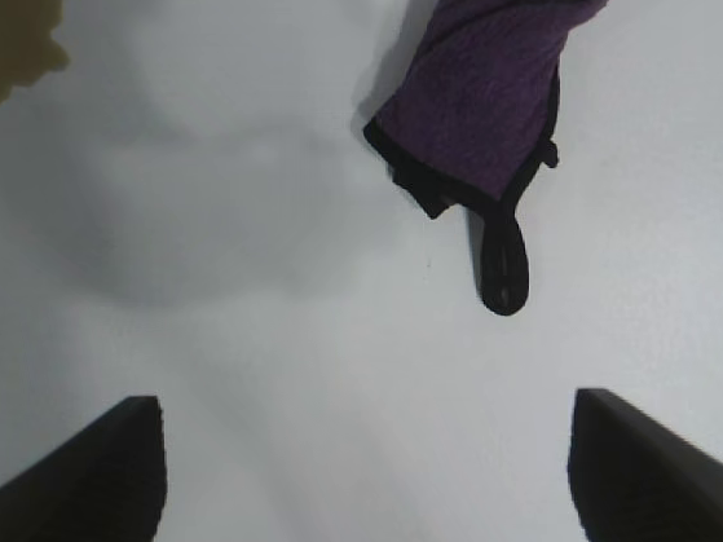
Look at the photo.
How far is the surface at (347, 503) from the surface at (452, 321)?
Answer:
9cm
Not the pixel distance, the real one: how far is the surface at (505, 246) from the surface at (505, 153)?
Answer:
4cm
Now find how far the surface at (171, 146) is from the surface at (515, 216).
Answer:
14cm
If I'm looking through this camera, how far away is the surface at (452, 321)?
Answer:
26cm
Is distance camera to the surface at (60, 44) smaller than 63cm? Reply YES or NO.
Answer:
YES
Say the depth of the surface at (505, 153).
Answer:
22cm
